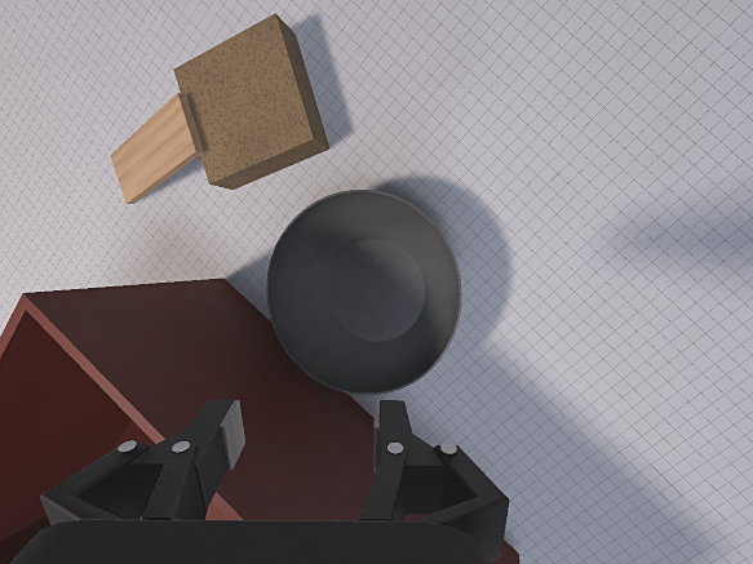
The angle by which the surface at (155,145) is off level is 16°.
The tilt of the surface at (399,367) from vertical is 40°.
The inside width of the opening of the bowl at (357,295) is 14.6 centimeters.
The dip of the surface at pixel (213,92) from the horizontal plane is 0°.
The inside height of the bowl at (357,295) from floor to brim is 3.9 centimeters.
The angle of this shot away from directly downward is 18°.
